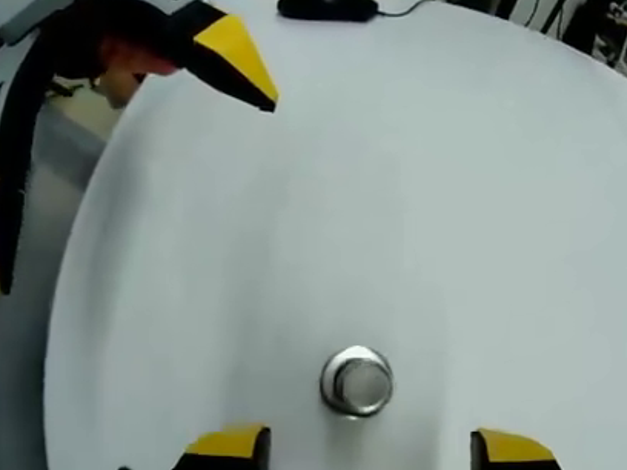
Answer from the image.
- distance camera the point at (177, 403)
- ~15.5 centimeters.
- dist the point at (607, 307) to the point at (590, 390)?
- ~6.5 centimeters.
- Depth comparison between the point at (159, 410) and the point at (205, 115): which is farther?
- The point at (205, 115).
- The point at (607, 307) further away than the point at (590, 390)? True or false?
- True.
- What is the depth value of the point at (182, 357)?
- ~16.6 centimeters.
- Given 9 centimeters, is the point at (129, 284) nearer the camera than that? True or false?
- False.
